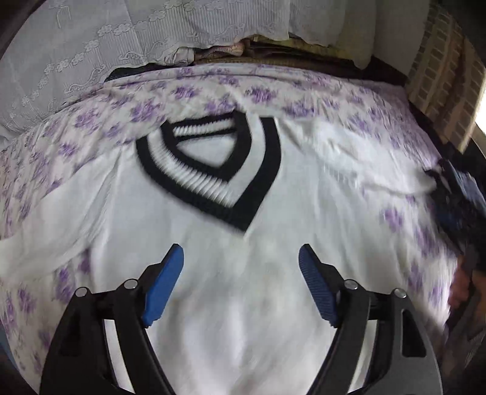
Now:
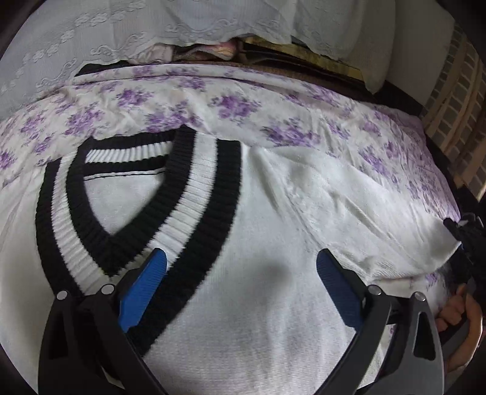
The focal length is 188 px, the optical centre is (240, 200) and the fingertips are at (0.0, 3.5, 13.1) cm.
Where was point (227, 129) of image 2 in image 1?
[259, 110]
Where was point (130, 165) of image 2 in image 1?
[210, 134]
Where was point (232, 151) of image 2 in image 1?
[270, 123]
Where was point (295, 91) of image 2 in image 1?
[299, 80]
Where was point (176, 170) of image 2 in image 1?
[242, 134]
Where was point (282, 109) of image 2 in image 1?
[292, 94]
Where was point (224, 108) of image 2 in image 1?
[254, 96]
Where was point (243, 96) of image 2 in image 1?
[265, 87]
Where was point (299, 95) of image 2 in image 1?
[302, 83]
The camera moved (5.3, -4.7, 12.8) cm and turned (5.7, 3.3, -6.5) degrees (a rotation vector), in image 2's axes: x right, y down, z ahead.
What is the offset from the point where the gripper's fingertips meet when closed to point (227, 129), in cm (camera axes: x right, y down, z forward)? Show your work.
In image 1: (259, 110)
Lens distortion: too large to triangulate
Depth ≈ 22.0 cm
Right of the camera ≈ -1.7 cm
Down from the camera ≈ -8.7 cm
From the fingertips = (right, down, depth) - fingertips = (-1.7, -8.7, 22.0) - (0.0, 3.5, 13.1) = (-1.7, -12.2, 8.9) cm
Between the fingers? no
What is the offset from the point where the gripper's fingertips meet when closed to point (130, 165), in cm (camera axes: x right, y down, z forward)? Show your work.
In image 1: (210, 134)
Lens distortion: too large to triangulate
Depth ≈ 15.6 cm
Right of the camera ≈ -10.6 cm
Down from the camera ≈ -3.3 cm
From the fingertips = (right, down, depth) - fingertips = (-10.6, -3.3, 15.6) - (0.0, 3.5, 13.1) = (-10.6, -6.8, 2.5) cm
Between the fingers? no
